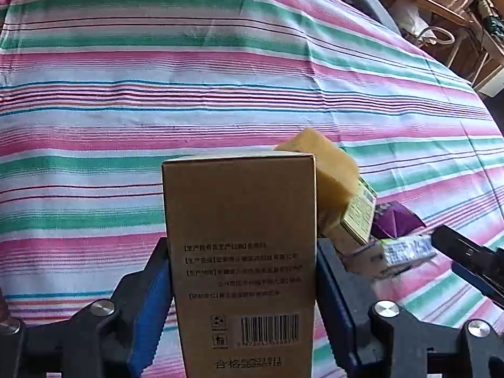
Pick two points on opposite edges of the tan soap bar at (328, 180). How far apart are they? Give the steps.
True size ≈ 7.5 cm
Opposite edges: (303, 130), (345, 212)
Size in pixels = √((345 − 303)² + (212 − 130)²) = 92 px
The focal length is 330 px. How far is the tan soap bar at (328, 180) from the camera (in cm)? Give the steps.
Distance from the camera = focal length × true size ÷ size in pixels = 330 × 7.5 ÷ 92 = 26.9 cm
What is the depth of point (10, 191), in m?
0.200
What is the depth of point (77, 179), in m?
0.225
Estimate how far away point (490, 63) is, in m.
1.588
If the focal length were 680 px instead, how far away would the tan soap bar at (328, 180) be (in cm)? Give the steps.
Distance from the camera = focal length × true size ÷ size in pixels = 680 × 7.5 ÷ 92 = 55.4 cm
